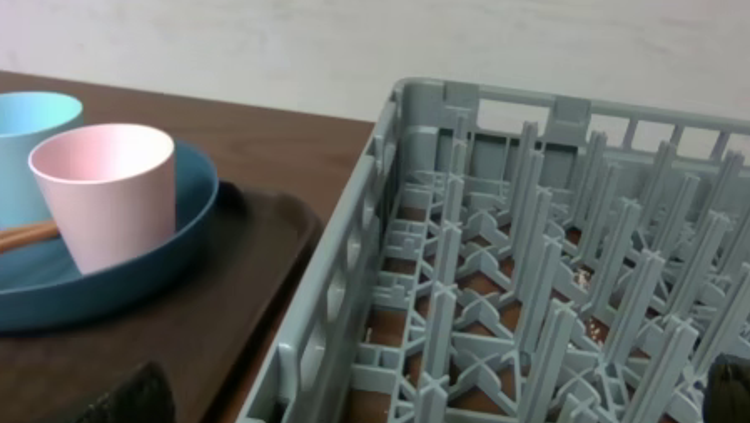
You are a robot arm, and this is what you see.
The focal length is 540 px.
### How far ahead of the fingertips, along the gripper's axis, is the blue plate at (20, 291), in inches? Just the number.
6.0

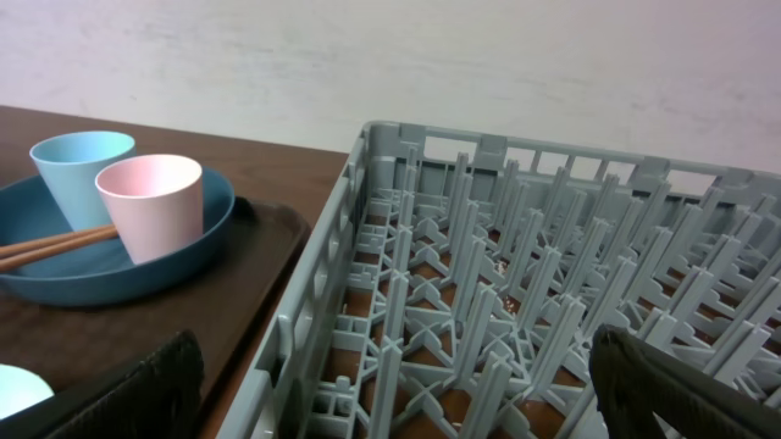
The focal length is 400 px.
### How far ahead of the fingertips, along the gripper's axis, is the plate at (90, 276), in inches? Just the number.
6.0

